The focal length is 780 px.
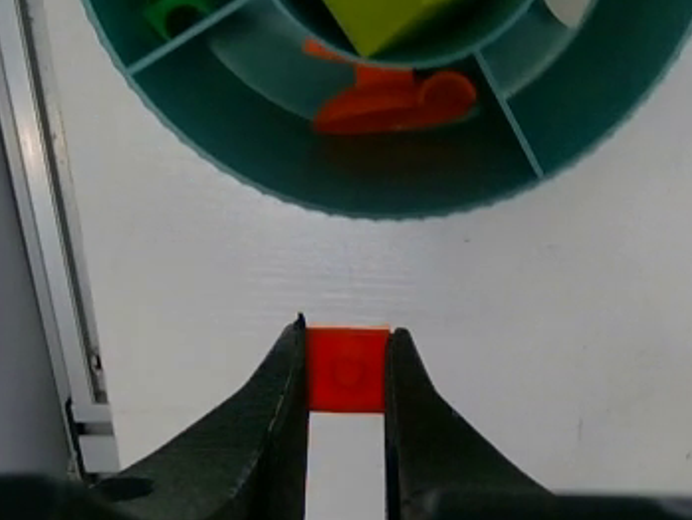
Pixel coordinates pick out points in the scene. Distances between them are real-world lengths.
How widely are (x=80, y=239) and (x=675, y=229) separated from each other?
241mm

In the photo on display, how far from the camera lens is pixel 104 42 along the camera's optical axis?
7.16 inches

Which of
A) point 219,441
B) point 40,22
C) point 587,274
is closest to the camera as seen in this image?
point 219,441

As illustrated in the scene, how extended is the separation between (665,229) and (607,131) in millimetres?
129

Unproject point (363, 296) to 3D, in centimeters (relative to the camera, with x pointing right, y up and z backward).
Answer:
(0.8, -1.5, -31.7)

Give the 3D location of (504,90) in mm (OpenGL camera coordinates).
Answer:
(49, 52, -237)

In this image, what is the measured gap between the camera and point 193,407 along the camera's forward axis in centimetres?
34.4

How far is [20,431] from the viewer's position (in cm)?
35.2

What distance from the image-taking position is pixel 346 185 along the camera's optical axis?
21.1 centimetres

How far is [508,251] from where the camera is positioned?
1.003 feet

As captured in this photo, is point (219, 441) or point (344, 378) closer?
point (219, 441)

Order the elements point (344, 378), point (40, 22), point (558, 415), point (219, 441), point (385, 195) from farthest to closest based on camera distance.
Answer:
point (558, 415), point (40, 22), point (385, 195), point (344, 378), point (219, 441)

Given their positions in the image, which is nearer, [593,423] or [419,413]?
[419,413]

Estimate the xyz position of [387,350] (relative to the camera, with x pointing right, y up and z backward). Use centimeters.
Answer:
(0.7, -1.5, -13.1)

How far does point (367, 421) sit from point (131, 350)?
0.348 ft

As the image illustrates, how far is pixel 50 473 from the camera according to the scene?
0.376 m

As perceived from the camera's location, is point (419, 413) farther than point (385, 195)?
No

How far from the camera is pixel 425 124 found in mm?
229

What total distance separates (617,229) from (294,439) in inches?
9.00

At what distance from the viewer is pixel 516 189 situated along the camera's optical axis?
0.636ft

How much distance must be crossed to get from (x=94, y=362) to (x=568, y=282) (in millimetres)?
210

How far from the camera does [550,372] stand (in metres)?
0.330

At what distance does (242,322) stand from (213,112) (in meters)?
0.129
